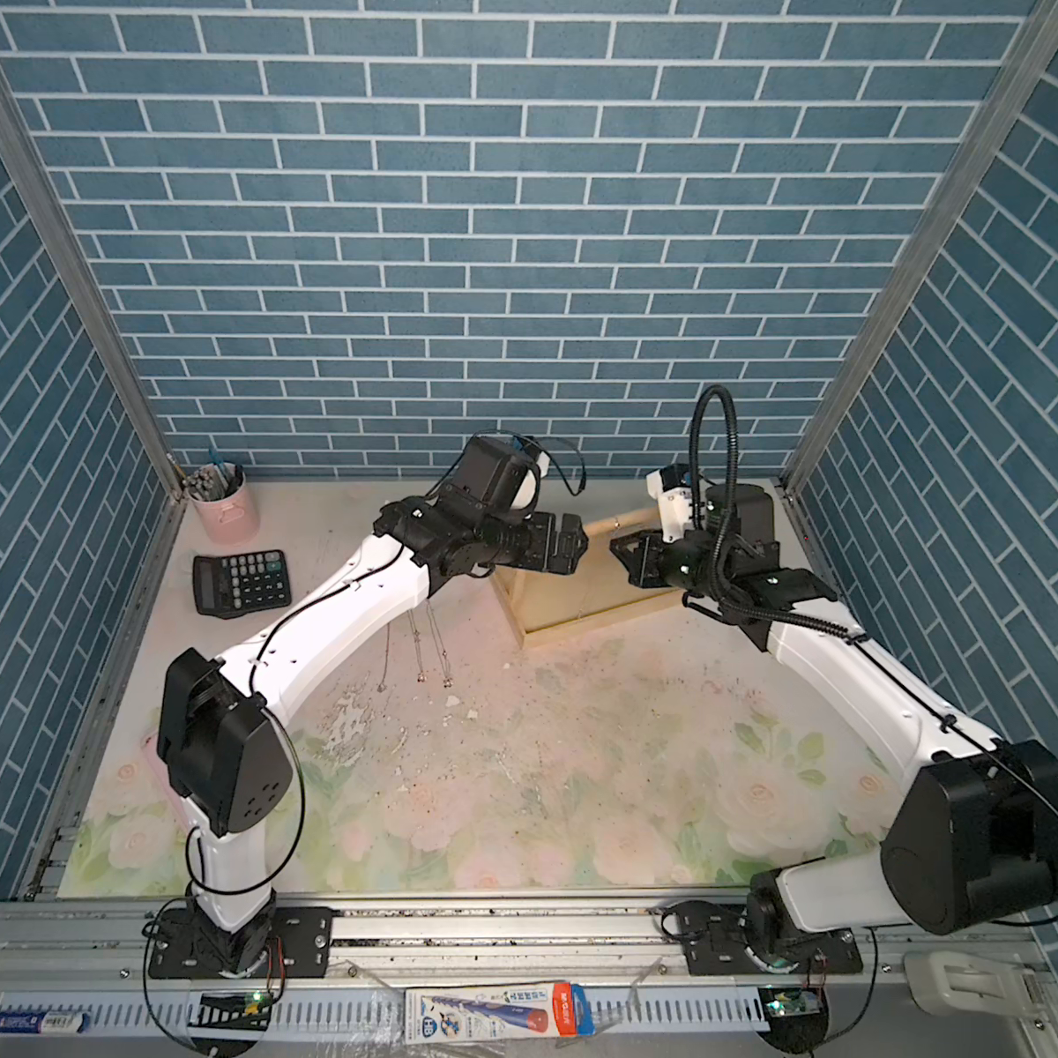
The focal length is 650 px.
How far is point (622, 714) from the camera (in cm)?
94.1
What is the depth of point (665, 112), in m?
0.792
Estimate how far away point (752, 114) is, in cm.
79.4
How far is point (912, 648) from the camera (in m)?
0.959
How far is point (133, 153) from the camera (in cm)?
82.6
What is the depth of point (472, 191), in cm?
86.0
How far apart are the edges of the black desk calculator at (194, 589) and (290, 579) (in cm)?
15.0
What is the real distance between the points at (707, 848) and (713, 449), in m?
0.704
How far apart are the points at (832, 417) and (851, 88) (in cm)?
52.6
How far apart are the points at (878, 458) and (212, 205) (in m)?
1.063
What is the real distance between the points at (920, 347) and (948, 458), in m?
0.183
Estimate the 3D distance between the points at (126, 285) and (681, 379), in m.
0.886
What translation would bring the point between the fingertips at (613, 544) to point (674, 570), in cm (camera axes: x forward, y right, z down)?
-11.5, 4.2, 2.9
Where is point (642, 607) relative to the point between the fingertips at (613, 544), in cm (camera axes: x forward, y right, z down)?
16.7, 8.5, 10.1
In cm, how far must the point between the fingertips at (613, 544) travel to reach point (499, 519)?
24.2
